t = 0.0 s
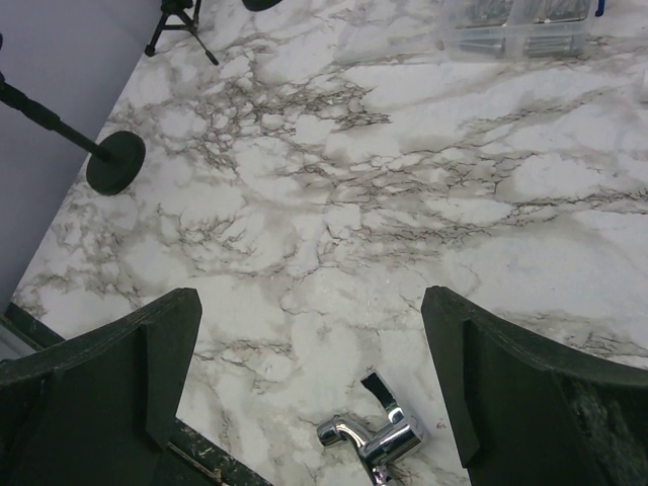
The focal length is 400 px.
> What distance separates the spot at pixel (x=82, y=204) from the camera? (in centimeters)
64.7 centimetres.
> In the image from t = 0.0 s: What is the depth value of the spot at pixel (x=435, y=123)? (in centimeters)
40.7 centimetres.
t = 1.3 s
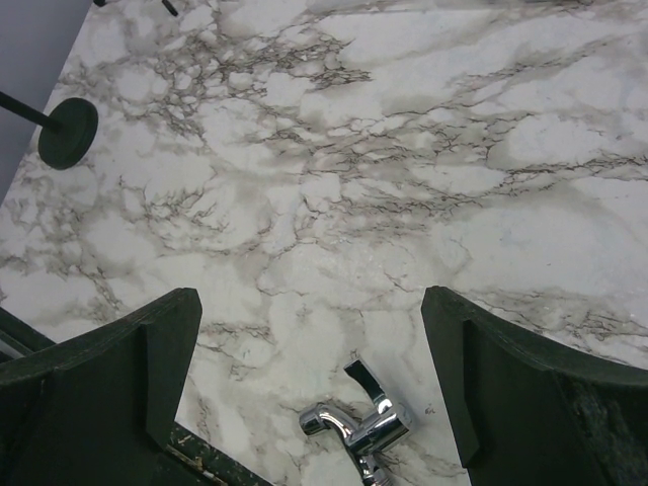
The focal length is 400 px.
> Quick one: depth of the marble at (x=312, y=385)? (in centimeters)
33.6 centimetres.
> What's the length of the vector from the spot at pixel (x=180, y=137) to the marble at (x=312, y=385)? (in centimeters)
33.2 centimetres.
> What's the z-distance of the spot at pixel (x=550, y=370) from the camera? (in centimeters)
7.1 centimetres.
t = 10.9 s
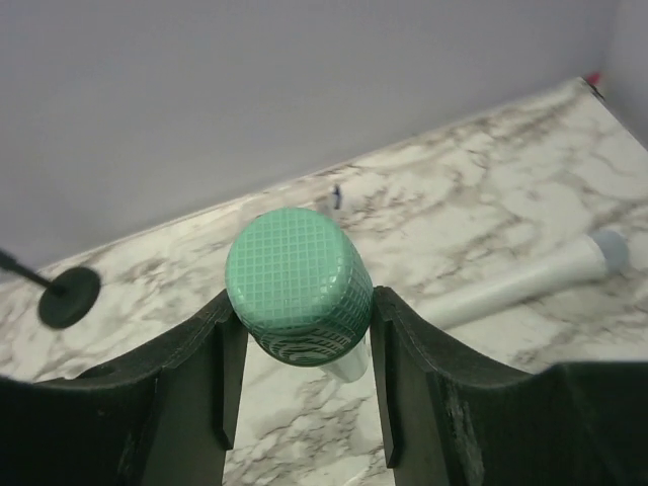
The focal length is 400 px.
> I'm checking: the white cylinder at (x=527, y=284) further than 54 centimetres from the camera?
No.
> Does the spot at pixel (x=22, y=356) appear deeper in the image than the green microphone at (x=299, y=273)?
Yes.
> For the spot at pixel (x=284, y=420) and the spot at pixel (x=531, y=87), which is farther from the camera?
The spot at pixel (x=531, y=87).
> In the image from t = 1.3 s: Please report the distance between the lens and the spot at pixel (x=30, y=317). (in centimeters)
51.2 centimetres.
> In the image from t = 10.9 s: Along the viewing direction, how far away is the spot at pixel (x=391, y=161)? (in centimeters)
59.4 centimetres.
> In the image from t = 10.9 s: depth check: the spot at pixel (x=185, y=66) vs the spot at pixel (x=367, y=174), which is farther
The spot at pixel (x=367, y=174).
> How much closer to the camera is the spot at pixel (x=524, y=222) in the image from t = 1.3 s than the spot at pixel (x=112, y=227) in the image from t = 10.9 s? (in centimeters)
37.1 centimetres.
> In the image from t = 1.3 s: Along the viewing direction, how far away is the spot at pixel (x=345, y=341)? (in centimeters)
33.3 centimetres.
